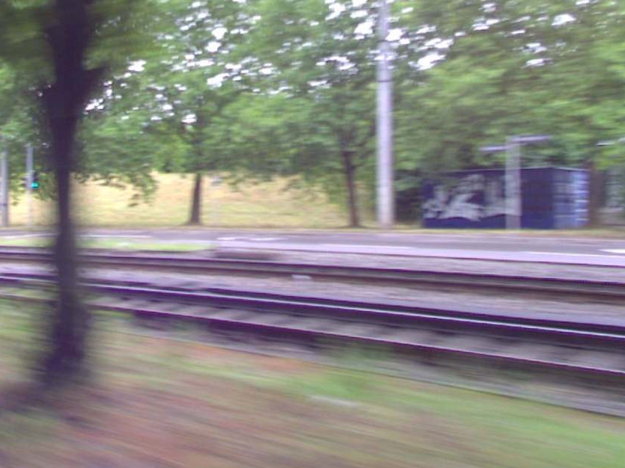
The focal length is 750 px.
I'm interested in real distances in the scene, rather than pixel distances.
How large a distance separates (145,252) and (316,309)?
36.5 ft

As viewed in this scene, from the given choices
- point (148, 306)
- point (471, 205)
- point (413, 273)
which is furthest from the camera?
point (471, 205)

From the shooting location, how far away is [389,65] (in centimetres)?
2880

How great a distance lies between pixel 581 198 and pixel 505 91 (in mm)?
10577

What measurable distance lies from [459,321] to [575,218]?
2674 cm

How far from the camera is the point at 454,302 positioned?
1060cm

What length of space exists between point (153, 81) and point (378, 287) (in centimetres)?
2426

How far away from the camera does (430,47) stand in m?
27.0

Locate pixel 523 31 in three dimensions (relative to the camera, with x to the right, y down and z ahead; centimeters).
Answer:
(721, -688, 2686)

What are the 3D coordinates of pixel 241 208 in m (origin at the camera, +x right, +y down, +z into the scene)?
(-5.05, -1.78, 52.09)

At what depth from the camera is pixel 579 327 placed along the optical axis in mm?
8544

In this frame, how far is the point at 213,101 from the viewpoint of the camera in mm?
36611

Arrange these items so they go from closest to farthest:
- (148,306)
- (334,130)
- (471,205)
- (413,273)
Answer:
1. (148,306)
2. (413,273)
3. (334,130)
4. (471,205)

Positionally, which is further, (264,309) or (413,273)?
(413,273)

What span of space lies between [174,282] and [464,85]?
45.2ft

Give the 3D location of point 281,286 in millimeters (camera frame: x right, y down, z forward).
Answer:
(-533, 850, 12511)

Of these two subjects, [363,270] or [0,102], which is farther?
[0,102]

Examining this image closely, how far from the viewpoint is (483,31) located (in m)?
25.9

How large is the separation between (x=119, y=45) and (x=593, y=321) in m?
6.23

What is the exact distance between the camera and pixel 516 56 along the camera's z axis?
2523 centimetres

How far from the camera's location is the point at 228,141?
107 feet

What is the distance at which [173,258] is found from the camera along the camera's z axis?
1897cm

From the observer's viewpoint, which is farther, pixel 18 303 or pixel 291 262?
pixel 291 262
